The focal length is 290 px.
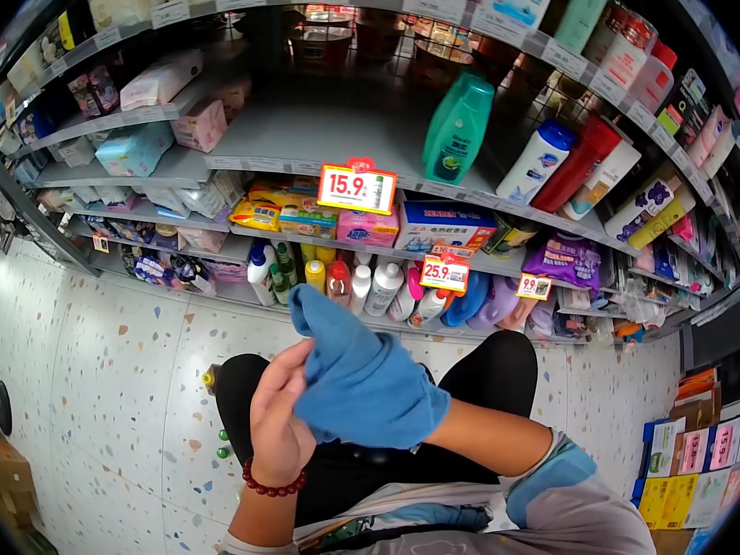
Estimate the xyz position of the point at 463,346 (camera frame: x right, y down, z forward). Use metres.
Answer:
(0.345, 0.255, 0.991)

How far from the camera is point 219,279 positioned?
821 millimetres

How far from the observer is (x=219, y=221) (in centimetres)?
51.8

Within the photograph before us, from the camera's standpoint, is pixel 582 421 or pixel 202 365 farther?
pixel 582 421

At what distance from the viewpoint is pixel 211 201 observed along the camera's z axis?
469 millimetres

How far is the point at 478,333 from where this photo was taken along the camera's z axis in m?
0.890

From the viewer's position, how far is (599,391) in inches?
38.51

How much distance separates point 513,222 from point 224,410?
24.54 inches

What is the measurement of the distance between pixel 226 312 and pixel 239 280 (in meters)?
0.160

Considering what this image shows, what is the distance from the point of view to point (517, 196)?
37.6 centimetres

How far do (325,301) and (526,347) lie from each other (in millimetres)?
409

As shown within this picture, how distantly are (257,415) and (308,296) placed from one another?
0.409 ft

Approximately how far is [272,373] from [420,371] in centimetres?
14.4

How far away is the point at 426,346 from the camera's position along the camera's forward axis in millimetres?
963

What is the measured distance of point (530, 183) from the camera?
1.142 ft

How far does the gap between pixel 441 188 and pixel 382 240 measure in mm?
180

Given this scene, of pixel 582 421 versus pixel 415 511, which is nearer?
pixel 415 511

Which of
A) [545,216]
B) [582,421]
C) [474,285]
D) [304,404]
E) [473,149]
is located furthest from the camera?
[582,421]

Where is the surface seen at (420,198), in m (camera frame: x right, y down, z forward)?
(0.093, -0.144, 0.502)

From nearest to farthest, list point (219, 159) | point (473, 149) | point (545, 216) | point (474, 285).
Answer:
point (473, 149) < point (219, 159) < point (545, 216) < point (474, 285)

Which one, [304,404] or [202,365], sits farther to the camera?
[202,365]

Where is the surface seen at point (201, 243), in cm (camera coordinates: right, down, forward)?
(-41.1, -8.3, 60.5)

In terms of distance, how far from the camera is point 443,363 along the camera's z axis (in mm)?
937
